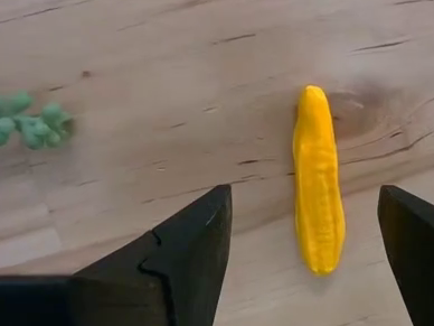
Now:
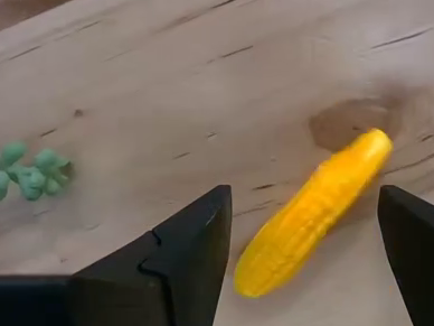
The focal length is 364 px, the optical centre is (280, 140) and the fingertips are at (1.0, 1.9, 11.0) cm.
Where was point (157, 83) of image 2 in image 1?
[163, 56]
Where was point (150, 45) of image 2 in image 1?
[161, 21]
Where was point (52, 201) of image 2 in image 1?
[50, 152]
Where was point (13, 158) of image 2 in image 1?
[20, 107]
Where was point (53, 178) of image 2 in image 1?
[55, 131]
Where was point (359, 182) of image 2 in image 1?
[335, 165]
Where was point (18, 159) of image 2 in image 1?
[24, 109]
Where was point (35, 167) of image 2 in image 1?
[40, 118]
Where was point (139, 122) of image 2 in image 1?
[142, 90]
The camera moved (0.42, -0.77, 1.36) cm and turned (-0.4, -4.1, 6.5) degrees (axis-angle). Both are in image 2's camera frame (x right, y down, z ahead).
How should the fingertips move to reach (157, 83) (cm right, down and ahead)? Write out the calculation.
In image 1: (163, 56)
Lens distortion: small
Without the rotation = (163, 56) rotated by (0.4, 4.1, -6.5) degrees = (182, 67)
Parallax in x = 182 - 157 = 25 px
Pixels from centre = 182 - 280 = -98 px
Depth = (focal length * move right - pixels from centre * move ahead) / parallax = (364 * 0.42 - (-98) * 1.36) / 25 = (152.88 - (-133.28)) / 25 = 286.16 / 25 = 11.4 cm
Right of the camera = (x - centre x) * depth / focal length = (157 - 280) * 11.4 / 364 = -3.9 cm
Down from the camera = (y - centre y) * depth / focal length = (83 - 140) * 11.4 / 364 = -1.8 cm
From the fingertips = (right, down, depth) - fingertips = (-3.9, -1.8, 11.4) - (1.0, 1.9, 11.0) = (-4.9, -3.7, 0.4) cm
Between the fingers? no
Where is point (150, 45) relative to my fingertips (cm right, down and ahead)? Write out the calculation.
In image 1: (161, 21)
Lens distortion: small
Without the rotation = (161, 21) rotated by (0.4, 4.1, -6.5) degrees = (176, 33)
Parallax in x = 176 - 150 = 26 px
Pixels from centre = 176 - 280 = -104 px
Depth = (focal length * move right - pixels from centre * move ahead) / parallax = (364 * 0.42 - (-104) * 1.36) / 26 = (152.88 - (-141.44)) / 26 = 294.32 / 26 = 11.3 cm
Right of the camera = (x - centre x) * depth / focal length = (150 - 280) * 11.3 / 364 = -4.0 cm
Down from the camera = (y - centre y) * depth / focal length = (45 - 140) * 11.3 / 364 = -2.9 cm
From the fingertips = (right, down, depth) - fingertips = (-4.0, -2.9, 11.3) - (1.0, 1.9, 11.0) = (-5.0, -4.8, 0.3) cm
Between the fingers? no
